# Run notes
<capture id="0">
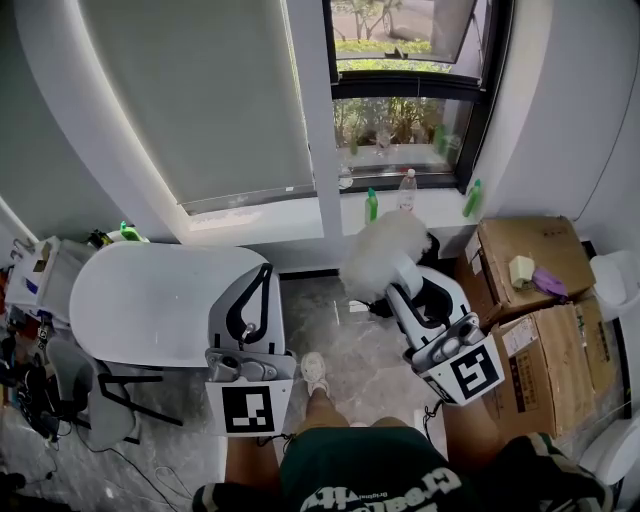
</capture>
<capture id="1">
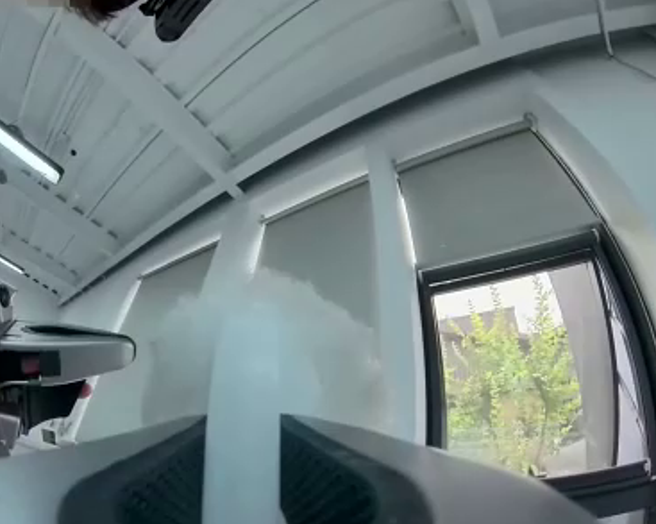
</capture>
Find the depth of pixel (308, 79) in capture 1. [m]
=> 1.33 metres
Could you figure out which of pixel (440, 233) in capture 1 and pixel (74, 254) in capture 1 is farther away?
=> pixel (74, 254) in capture 1
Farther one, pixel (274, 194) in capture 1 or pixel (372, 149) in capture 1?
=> pixel (274, 194) in capture 1
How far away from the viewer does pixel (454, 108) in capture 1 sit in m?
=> 1.18 metres
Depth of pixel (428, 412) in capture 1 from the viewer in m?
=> 0.78 metres
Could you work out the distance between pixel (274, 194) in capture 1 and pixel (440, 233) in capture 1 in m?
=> 0.96 metres
